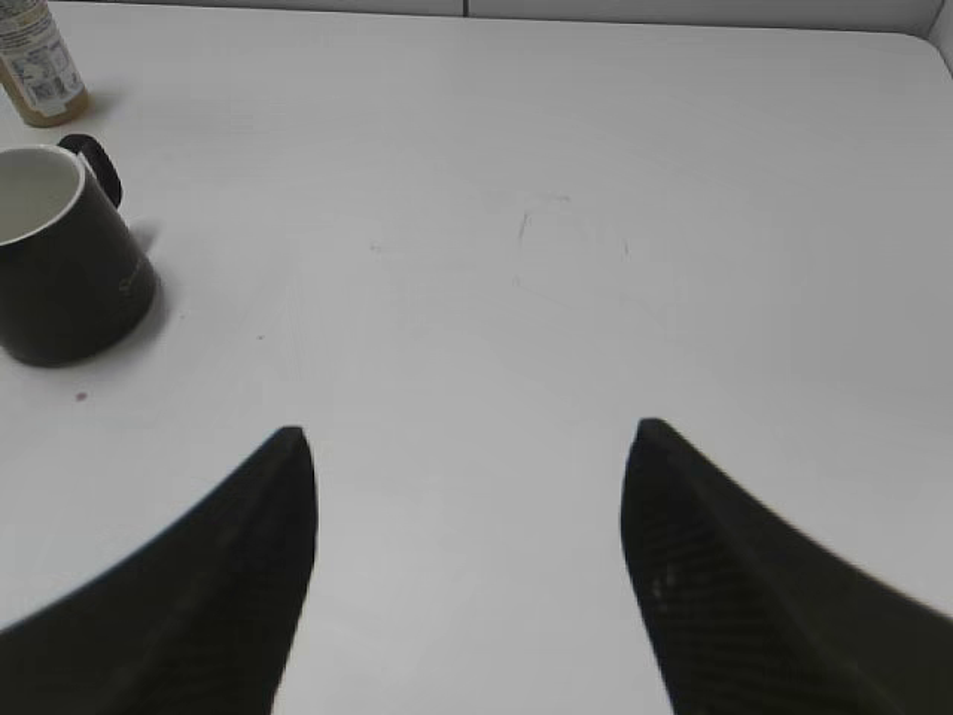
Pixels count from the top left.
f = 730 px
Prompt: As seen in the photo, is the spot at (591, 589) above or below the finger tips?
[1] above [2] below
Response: [2]

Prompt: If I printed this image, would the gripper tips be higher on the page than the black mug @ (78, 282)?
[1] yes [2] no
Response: [2]

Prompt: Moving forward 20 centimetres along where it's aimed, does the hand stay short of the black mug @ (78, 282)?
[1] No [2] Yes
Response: [2]

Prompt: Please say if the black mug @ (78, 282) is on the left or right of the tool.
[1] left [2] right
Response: [1]

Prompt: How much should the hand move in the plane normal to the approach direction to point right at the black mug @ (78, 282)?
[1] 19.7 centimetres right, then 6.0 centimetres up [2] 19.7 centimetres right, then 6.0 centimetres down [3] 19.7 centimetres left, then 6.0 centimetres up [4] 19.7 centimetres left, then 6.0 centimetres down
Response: [4]

